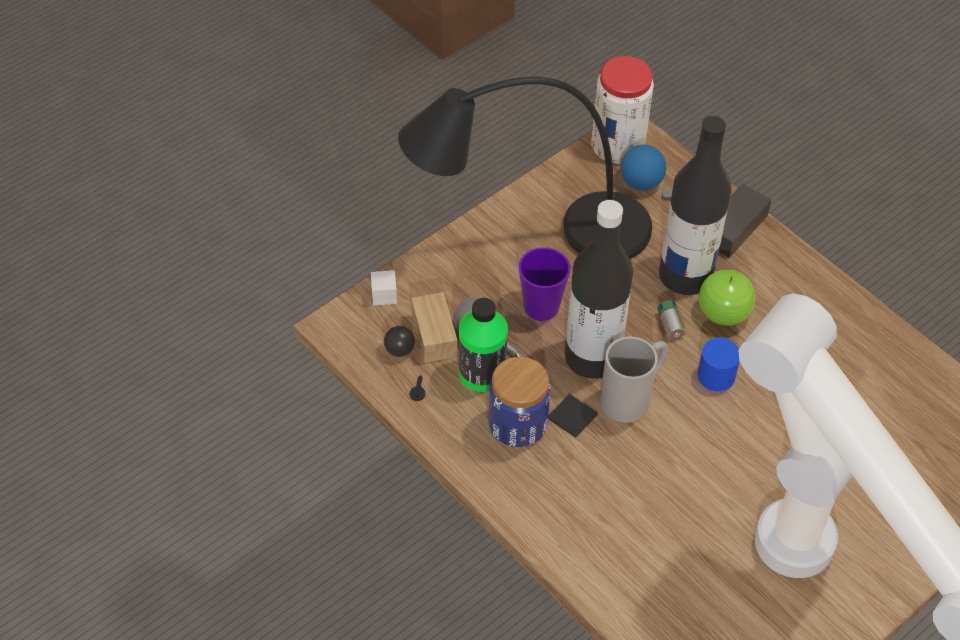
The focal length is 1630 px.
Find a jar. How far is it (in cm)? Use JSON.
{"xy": [519, 402], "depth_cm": 202.8}
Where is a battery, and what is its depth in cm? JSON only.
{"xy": [671, 320], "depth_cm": 220.5}
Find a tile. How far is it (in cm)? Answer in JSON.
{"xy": [572, 415], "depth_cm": 213.6}
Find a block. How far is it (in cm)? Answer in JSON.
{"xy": [742, 218], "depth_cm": 230.0}
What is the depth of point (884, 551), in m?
2.03
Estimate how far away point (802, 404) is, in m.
1.76
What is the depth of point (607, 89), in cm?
230.1
